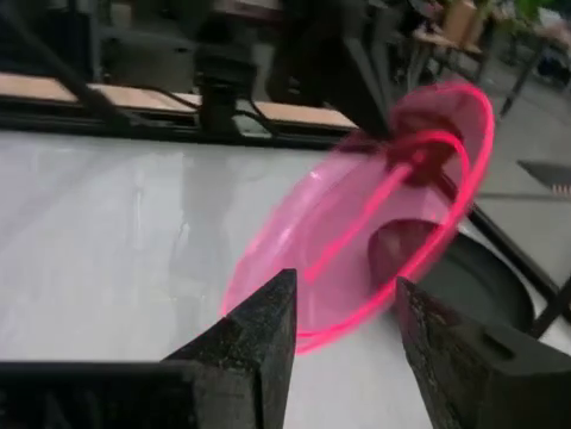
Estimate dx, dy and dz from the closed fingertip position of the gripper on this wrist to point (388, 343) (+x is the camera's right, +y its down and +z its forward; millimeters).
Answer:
(82, 104, 256)

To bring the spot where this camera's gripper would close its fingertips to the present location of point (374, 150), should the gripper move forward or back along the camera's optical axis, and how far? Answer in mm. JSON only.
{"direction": "forward", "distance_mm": 123}

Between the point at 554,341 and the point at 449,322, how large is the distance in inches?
17.78

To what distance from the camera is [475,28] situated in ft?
9.69

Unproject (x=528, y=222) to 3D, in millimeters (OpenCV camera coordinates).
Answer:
(1468, 47, 2250)

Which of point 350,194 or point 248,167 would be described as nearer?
point 350,194

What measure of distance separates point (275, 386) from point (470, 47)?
11.722ft

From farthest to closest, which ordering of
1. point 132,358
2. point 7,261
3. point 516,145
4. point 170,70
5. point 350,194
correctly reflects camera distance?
point 516,145 > point 170,70 > point 7,261 > point 132,358 > point 350,194

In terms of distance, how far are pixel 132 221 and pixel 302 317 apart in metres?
0.31

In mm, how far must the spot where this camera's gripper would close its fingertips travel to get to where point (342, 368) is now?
254

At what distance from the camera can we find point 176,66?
116.03 inches

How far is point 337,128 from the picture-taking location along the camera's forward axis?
2.287 feet

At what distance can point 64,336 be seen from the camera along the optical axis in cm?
30.3

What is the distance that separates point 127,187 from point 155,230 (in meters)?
0.08

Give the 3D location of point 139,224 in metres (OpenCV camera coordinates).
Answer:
(-0.154, 0.011, 0.418)

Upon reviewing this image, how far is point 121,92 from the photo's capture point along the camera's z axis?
62.9 centimetres

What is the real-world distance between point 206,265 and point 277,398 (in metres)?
0.32

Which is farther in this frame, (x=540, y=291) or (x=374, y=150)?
(x=540, y=291)

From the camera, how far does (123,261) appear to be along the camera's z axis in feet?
1.23

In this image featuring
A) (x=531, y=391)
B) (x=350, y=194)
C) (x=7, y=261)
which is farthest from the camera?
(x=7, y=261)

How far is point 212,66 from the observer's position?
0.52m

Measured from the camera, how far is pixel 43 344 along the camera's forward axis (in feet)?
0.96

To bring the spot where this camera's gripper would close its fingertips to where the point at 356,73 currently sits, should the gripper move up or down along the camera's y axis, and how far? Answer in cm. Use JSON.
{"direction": "up", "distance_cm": 10.0}

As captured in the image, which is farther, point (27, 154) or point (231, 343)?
point (27, 154)

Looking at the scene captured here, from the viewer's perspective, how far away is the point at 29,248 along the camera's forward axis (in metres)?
0.36

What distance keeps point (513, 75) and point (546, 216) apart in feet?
6.31

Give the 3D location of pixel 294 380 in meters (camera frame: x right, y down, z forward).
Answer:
(0.008, 0.135, 0.314)
